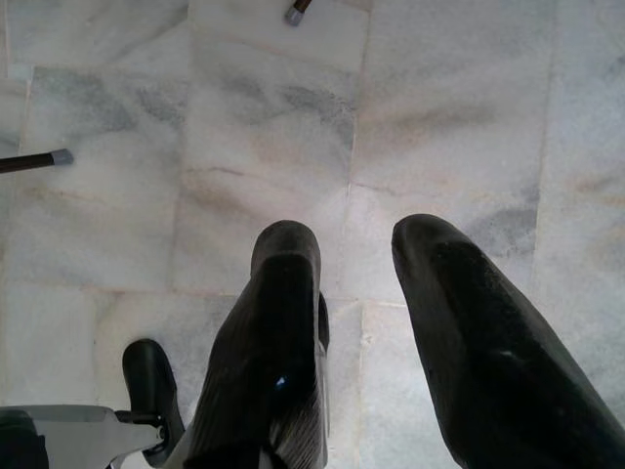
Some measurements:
Is the camera more than 51 centimetres away from the surface at [454, 130]?
Answer:
Yes.
Work out how far the surface at [603, 304] is from the surface at [5, 283]. Report lengths in cm. Number only.
Answer:
94.9
Distance, the surface at [454, 130] to the surface at [359, 260]? Report lengths in cm. Number only.
Answer:
26.4
What is the depth value of the surface at [483, 194]? Report lengths in cm. Number only.
Answer:
64.4
How far is the surface at [483, 194] to the surface at [426, 97]? Report lengths in cm. Number only.
Answer:
18.6
